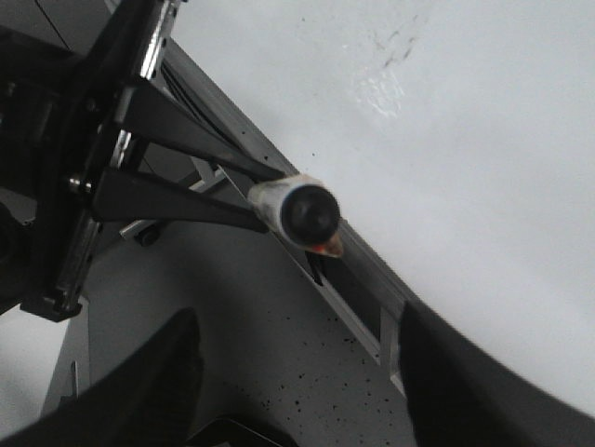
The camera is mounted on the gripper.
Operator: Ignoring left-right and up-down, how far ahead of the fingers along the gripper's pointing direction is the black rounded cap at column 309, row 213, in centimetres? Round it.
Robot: roughly 2cm
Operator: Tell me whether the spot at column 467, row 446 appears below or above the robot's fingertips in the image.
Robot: below
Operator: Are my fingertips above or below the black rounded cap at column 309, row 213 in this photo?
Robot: below
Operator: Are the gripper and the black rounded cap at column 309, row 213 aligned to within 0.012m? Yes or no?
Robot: no
